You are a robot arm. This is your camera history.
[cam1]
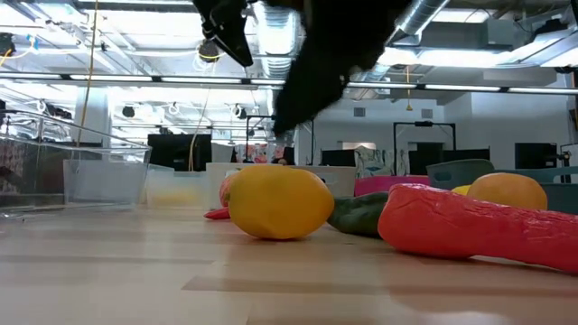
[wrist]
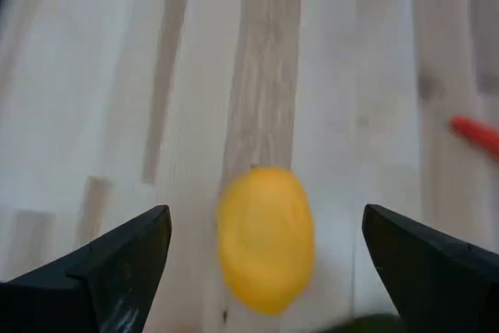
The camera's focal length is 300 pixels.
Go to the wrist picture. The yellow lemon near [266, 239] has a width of 0.048 m.
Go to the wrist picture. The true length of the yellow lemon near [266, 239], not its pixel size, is 0.075 m.
